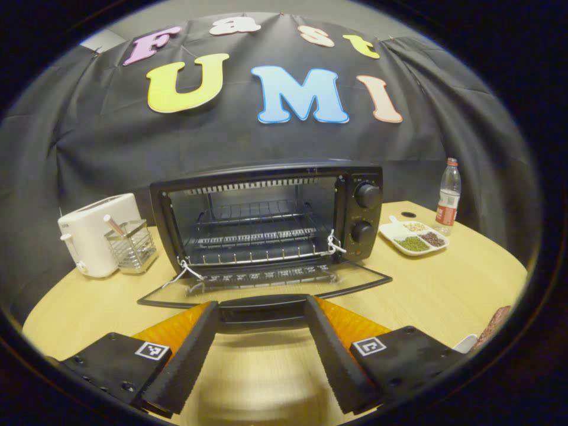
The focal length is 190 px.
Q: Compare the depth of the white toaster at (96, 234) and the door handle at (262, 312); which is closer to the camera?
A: That's the door handle.
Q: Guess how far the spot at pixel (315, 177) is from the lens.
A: 0.255 metres or so.
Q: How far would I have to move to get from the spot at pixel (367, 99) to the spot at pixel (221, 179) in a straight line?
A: roughly 0.809 metres
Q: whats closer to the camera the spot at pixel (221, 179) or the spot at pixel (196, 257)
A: Pretty sure it's the spot at pixel (221, 179).
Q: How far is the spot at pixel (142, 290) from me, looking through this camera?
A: Roughly 0.263 metres from the viewpoint.
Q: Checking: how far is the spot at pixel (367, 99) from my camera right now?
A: About 0.638 metres from the camera.
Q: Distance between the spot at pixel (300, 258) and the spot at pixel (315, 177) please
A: Approximately 0.165 metres.
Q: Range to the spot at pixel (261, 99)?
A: Approximately 0.562 metres.
